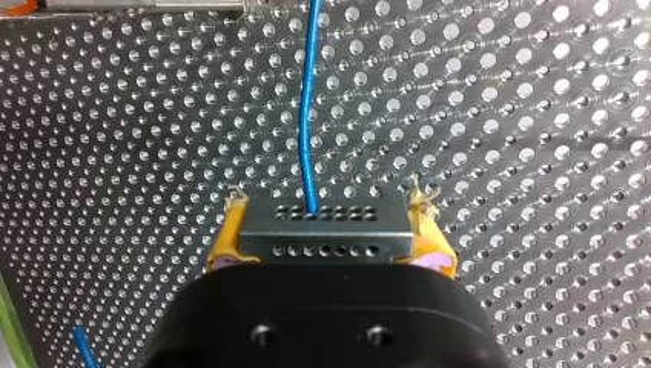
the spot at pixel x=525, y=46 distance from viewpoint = 0.268 m.
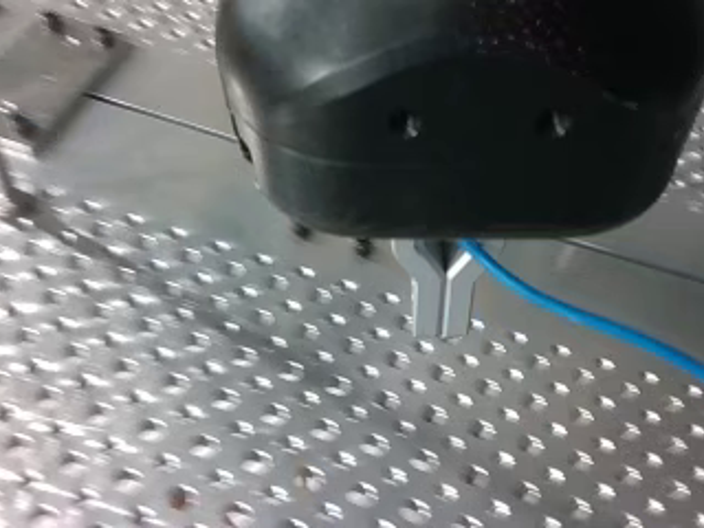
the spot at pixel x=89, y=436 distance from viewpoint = 0.245 m.
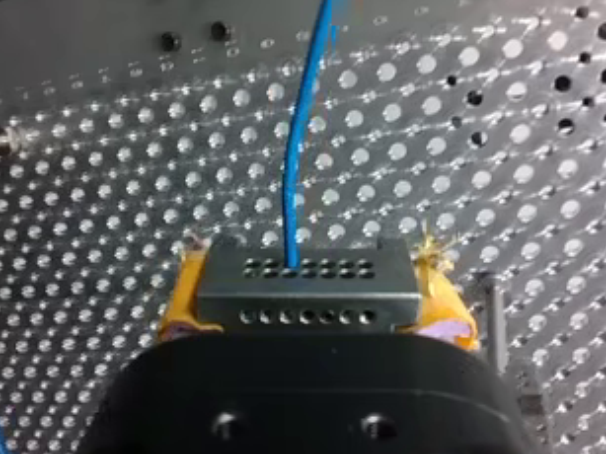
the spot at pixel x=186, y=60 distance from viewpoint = 0.328 m.
